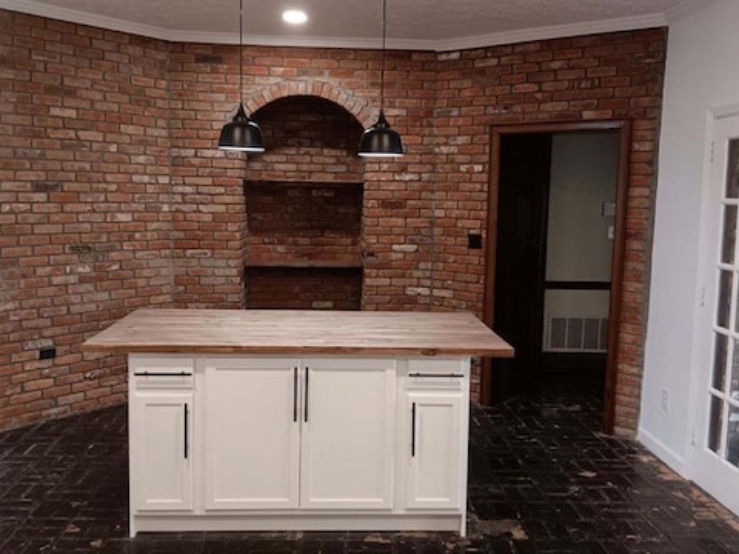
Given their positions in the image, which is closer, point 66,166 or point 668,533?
point 668,533

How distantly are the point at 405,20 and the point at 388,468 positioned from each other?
3.10m

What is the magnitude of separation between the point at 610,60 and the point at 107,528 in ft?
13.7

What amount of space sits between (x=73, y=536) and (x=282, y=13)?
11.3 ft

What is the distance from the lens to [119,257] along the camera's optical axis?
16.5ft

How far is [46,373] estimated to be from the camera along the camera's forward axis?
185 inches

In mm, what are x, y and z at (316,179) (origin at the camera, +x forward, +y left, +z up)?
(5762, 457, 841)

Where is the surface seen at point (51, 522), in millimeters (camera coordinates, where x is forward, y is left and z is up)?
(3302, 1573, -1215)

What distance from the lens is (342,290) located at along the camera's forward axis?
19.7ft

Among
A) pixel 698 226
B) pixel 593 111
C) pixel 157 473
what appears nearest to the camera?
pixel 157 473

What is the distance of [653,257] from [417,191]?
1.85 metres

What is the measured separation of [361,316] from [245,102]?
232 centimetres

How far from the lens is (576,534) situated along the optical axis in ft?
10.8

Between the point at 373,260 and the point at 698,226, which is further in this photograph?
the point at 373,260

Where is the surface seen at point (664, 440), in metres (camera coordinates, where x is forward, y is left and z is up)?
(4.29, -1.88, -1.05)

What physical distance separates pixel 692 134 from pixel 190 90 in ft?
11.8

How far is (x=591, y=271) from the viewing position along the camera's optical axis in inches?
251

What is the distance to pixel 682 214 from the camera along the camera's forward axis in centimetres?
411

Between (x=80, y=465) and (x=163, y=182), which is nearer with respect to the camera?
(x=80, y=465)

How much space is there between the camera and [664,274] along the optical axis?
14.2 feet

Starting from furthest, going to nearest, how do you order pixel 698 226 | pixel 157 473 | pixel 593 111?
1. pixel 593 111
2. pixel 698 226
3. pixel 157 473

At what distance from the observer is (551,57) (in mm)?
4825

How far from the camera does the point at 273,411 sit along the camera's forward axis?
125 inches
